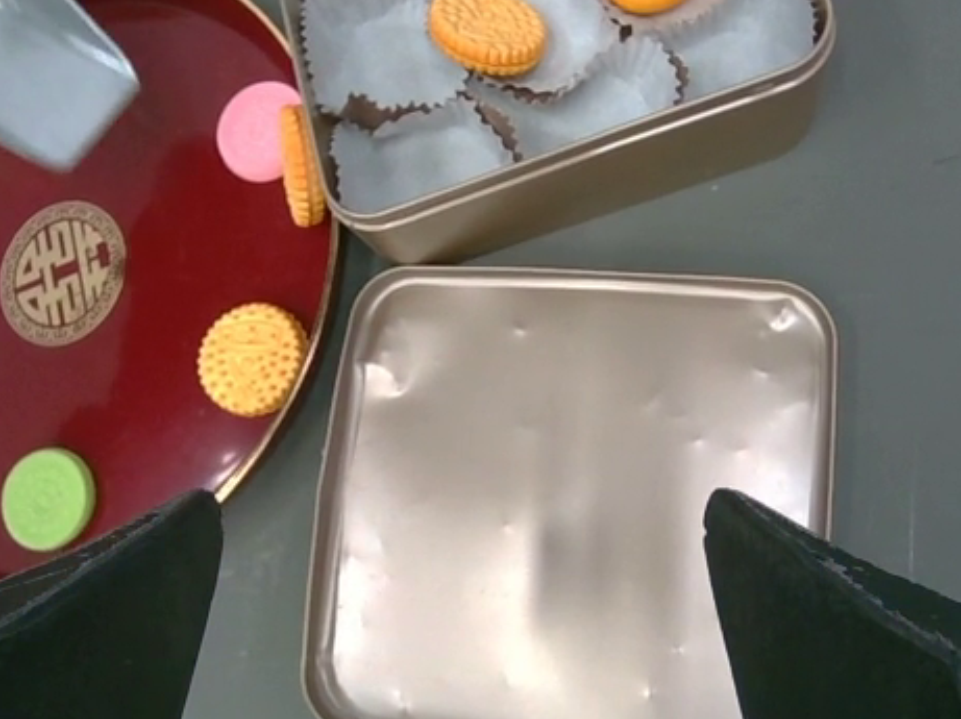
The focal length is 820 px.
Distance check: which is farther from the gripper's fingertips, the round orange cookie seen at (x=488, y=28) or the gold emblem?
gold emblem
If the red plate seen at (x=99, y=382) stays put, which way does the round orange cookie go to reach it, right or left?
left
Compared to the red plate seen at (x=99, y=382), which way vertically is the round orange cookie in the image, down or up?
up
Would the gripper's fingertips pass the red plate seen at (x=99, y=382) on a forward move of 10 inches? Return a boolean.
true
